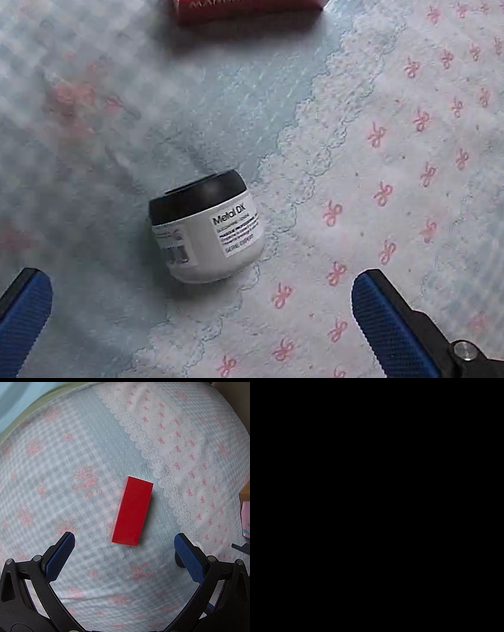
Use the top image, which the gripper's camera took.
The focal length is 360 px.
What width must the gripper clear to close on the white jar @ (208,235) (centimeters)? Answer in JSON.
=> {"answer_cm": 5.2}
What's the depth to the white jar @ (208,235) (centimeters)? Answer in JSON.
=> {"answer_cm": 16.6}
